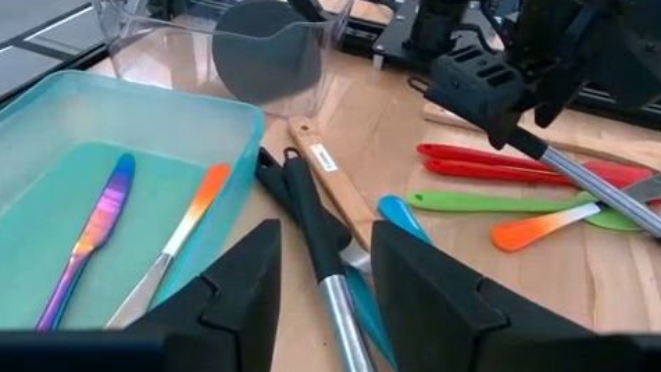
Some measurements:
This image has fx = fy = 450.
Q: How much approach distance remains between the fingertips and the steel-shafted spatula at 624,208, in inches? Digits only.
A: 9.0
Q: In order to align with the steel-shafted spatula at 624,208, should the arm translate left or right?
A: right
